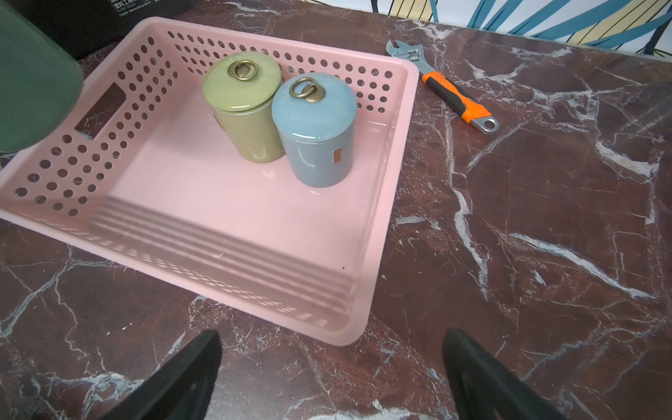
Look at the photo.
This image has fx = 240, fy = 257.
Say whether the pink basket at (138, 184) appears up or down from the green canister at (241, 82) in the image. down
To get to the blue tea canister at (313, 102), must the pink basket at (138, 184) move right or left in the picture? right
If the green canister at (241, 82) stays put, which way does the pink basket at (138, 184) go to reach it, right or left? right
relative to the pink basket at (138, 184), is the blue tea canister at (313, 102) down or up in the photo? up
